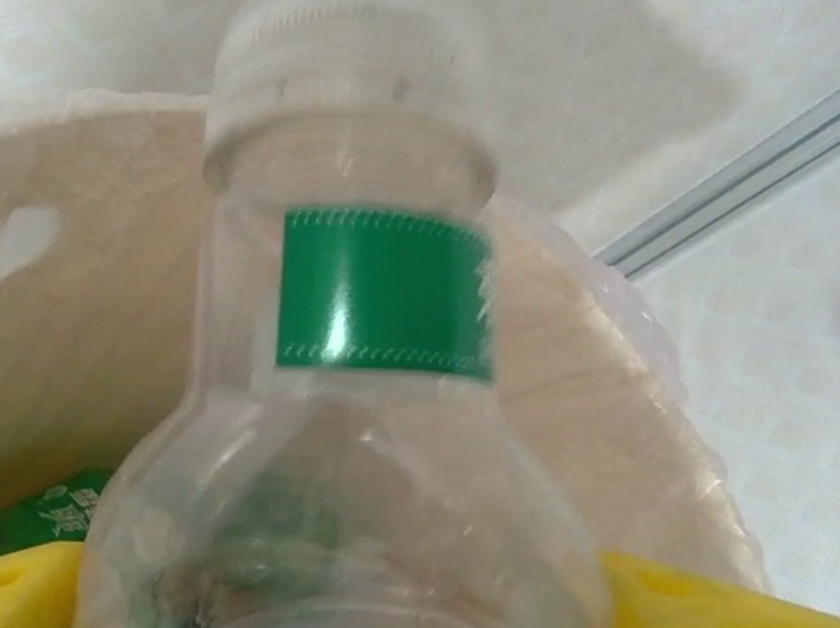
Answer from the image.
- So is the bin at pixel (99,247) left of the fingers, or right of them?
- left
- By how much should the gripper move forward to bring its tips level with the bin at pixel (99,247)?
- 4.4 inches
